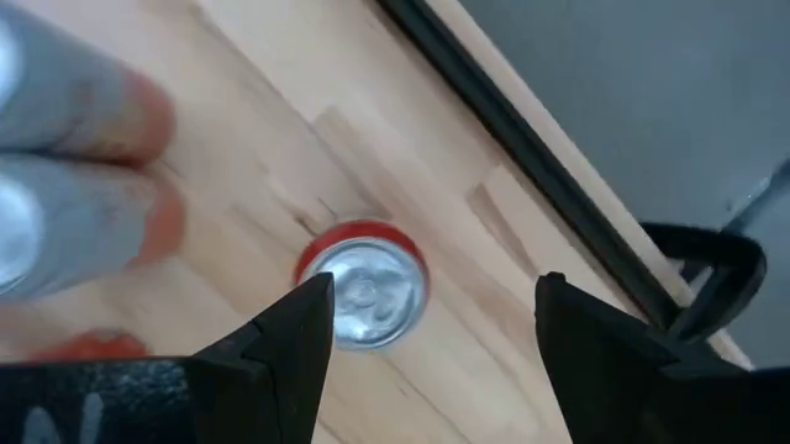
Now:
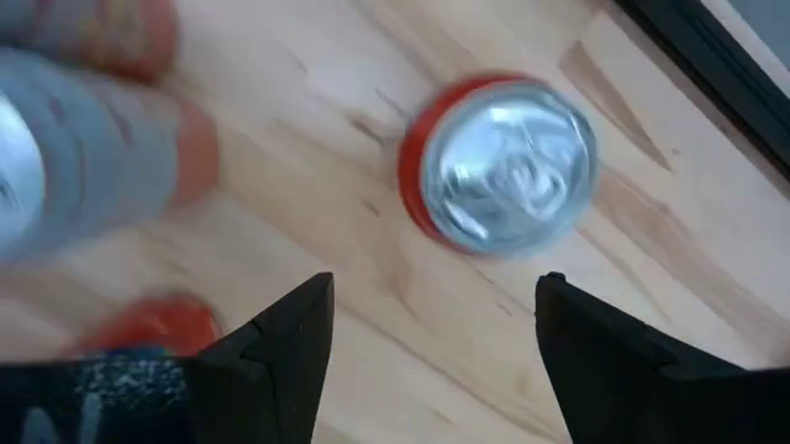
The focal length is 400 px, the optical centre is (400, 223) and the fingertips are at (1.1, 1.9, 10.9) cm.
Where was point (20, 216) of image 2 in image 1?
[2, 270]
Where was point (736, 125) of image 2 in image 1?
[603, 264]
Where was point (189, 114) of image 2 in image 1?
[164, 195]
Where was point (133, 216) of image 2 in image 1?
[100, 273]
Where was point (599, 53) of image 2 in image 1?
[497, 195]
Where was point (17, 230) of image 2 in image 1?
[2, 279]
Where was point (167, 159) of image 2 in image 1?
[139, 233]
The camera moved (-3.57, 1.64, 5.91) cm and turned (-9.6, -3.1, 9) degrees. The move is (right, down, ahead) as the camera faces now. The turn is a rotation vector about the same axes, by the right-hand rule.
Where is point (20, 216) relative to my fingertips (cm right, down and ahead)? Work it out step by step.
Same point in image 1: (2, 270)
Lens distortion: small
With the camera's turn undone = (2, 270) rotated by (9.6, 3.1, -9) degrees = (55, 258)
Parallax in y = 258 - 216 = 42 px
Pixels from centre = 258 - 223 = 35 px
Depth = (focal length * move down - pixels from centre * move ahead) / parallax = (400 * 1.64 - 35 * 5.91) / 42 = (656 - 206.85) / 42 = 449.15 / 42 = 10.7 cm
Right of the camera = (x - centre x) * depth / focal length = (20 - 400) * 10.7 / 400 = -10.2 cm
Down from the camera = (y - centre y) * depth / focal length = (216 - 223) * 10.7 / 400 = -0.2 cm
From the fingertips = (right, down, depth) - fingertips = (-10.2, -0.2, 10.7) - (1.1, 1.9, 10.9) = (-11.3, -2.1, -0.2) cm
Would the fingertips close on that exact spot? no
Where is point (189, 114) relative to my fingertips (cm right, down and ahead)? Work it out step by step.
Same point in image 1: (164, 195)
Lens distortion: small
With the camera's turn undone = (164, 195) rotated by (9.6, 3.1, -9) degrees = (182, 164)
Parallax in y = 164 - 114 = 50 px
Pixels from centre = 164 - 223 = -59 px
Depth = (focal length * move down - pixels from centre * move ahead) / parallax = (400 * 1.64 - (-59) * 5.91) / 50 = (656 - (-348.69)) / 50 = 1004.69 / 50 = 20.1 cm
Right of the camera ~ -10.8 cm
Down from the camera ~ -5.5 cm
From the fingertips = (right, down, depth) - fingertips = (-10.8, -5.5, 20.1) - (1.1, 1.9, 10.9) = (-11.9, -7.4, 9.2) cm
Would the fingertips close on that exact spot? no
